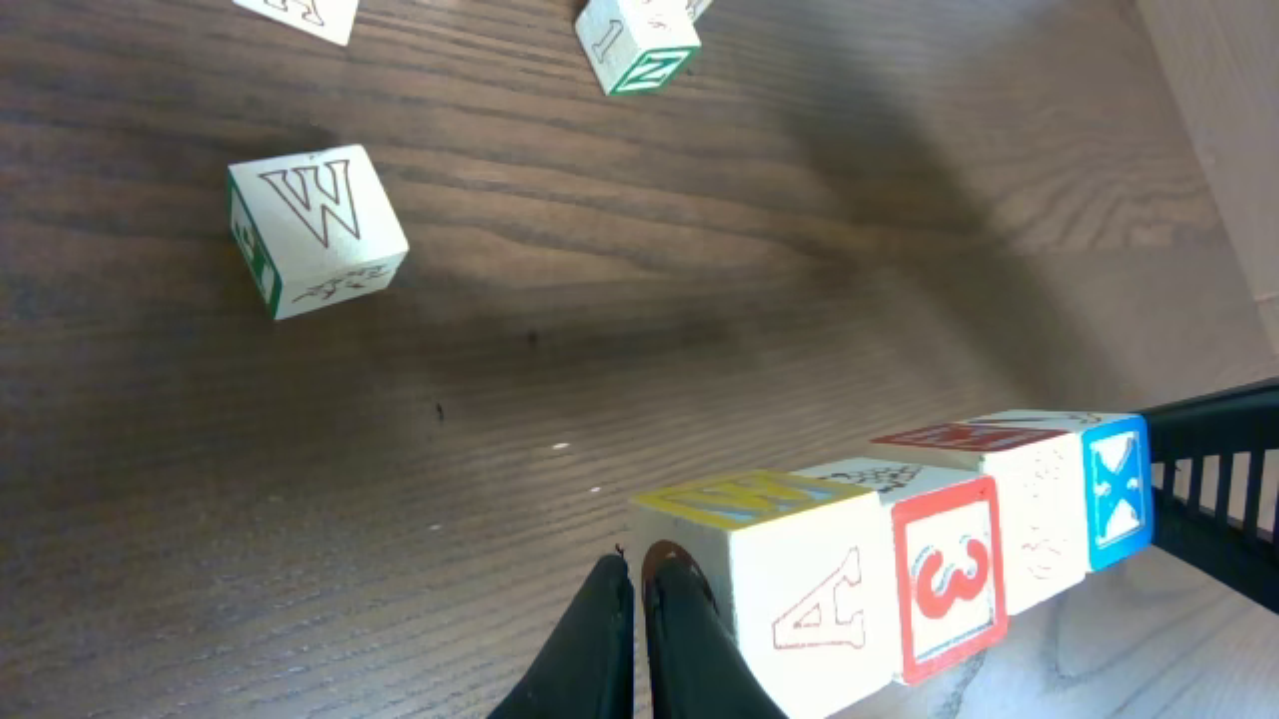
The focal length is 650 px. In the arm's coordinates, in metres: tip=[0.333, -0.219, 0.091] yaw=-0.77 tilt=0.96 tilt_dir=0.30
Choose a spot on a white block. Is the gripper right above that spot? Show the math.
White block: pixel (316, 232)
Going straight down, the gripper lands at: (637, 591)
Error right in the image ≈ -0.045 m
Error up in the image ≈ 0.077 m
Image right, in the arm's axes = (cos(yaw), sin(yaw)) = (cos(-0.77), sin(-0.77)) = (0.718, -0.696)
Image up, in the arm's axes = (-sin(yaw), cos(yaw)) = (0.696, 0.718)
Move = error right · image right + error up · image up = -0.045 · (0.718, -0.696) + 0.077 · (0.696, 0.718) = (0.021, 0.087) m
New position = tip + move = (0.333, -0.219) + (0.021, 0.087) = (0.354, -0.132) m
Length of the move = √(0.021² + 0.087²) = 0.089 m
Lined up (within 0.02 m)? 0.089 ≥ 0.02, so no
